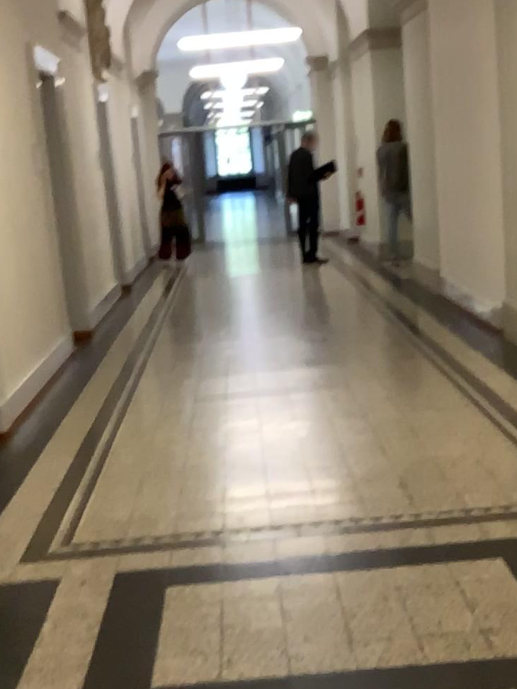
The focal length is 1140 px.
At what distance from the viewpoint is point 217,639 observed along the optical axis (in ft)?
11.7

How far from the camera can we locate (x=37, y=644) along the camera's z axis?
3650 millimetres

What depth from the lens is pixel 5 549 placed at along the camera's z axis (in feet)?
15.1

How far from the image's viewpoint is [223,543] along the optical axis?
14.7 feet

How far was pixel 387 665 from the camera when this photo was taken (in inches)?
129
